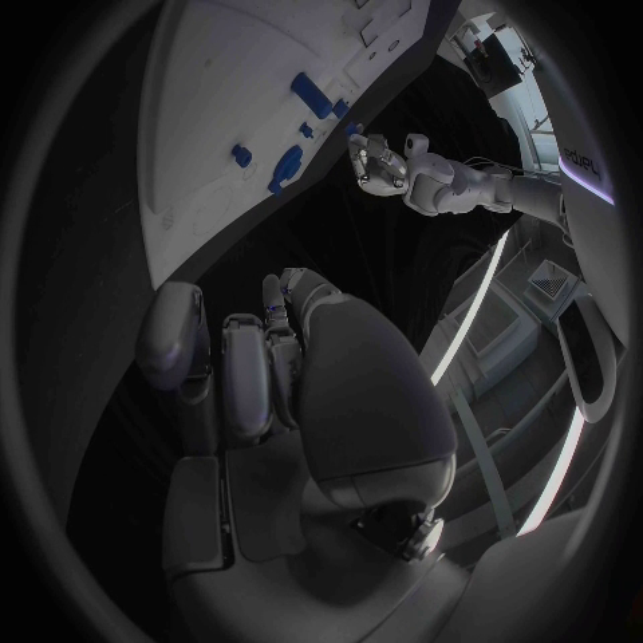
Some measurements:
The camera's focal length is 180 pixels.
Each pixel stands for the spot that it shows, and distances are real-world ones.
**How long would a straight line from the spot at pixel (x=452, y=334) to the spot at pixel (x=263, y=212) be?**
2.396 m

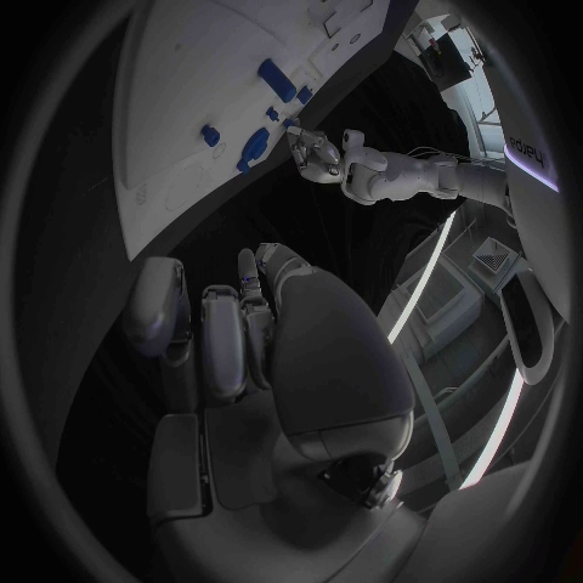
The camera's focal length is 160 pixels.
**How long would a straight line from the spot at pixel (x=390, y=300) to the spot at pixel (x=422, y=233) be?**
1.162 m

